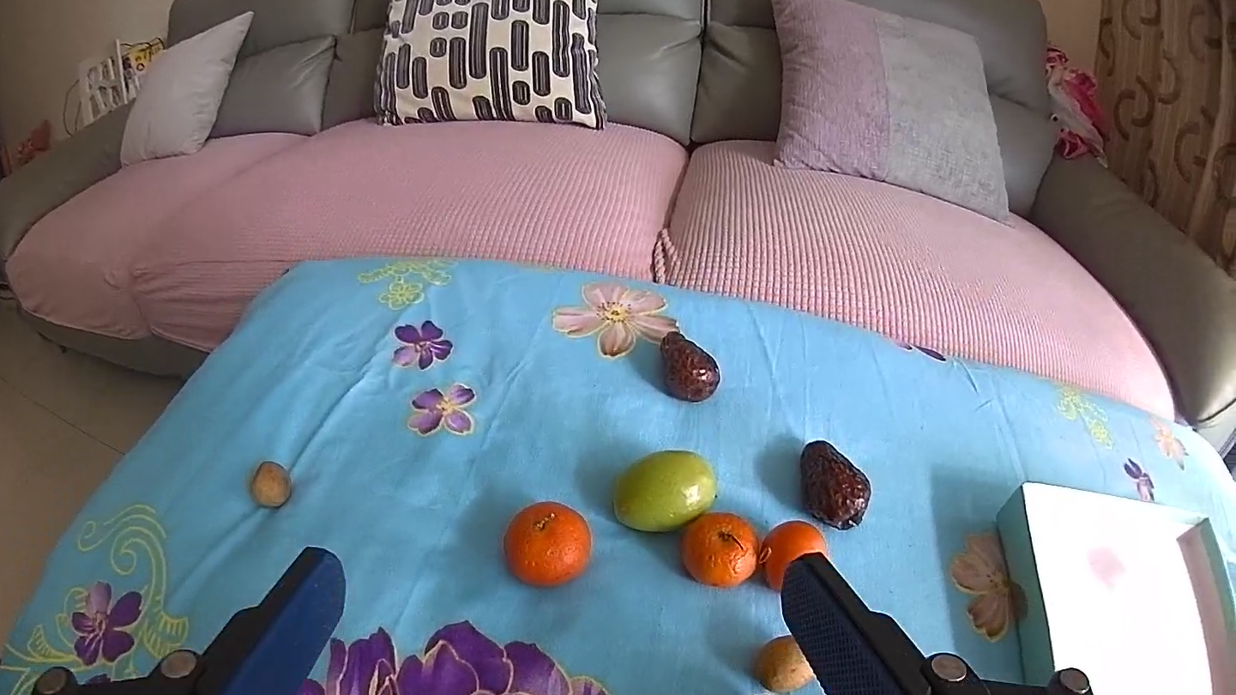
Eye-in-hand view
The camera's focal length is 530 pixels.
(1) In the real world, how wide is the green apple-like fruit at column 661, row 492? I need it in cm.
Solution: Approximately 5.1 cm.
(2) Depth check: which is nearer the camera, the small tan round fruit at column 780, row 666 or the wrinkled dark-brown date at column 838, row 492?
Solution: The small tan round fruit.
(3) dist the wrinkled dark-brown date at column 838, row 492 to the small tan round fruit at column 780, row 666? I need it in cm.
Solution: Approximately 9.5 cm.
